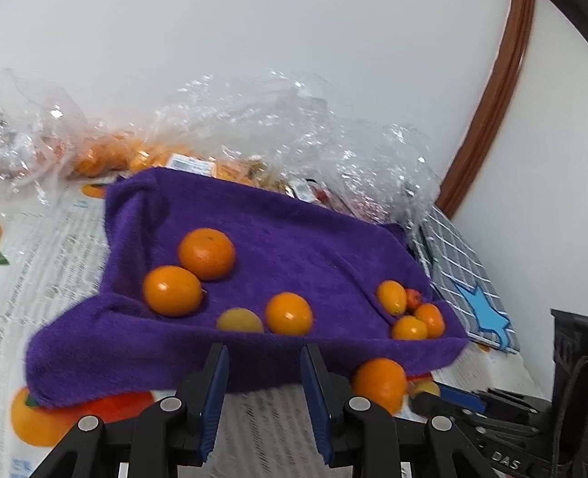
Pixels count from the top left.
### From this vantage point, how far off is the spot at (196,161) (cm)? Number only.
32.8

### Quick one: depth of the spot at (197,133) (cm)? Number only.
34.5

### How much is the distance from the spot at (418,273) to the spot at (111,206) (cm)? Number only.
34.7

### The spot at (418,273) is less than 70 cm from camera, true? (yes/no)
yes

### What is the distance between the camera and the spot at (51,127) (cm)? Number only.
18.6

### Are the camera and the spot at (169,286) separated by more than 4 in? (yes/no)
yes

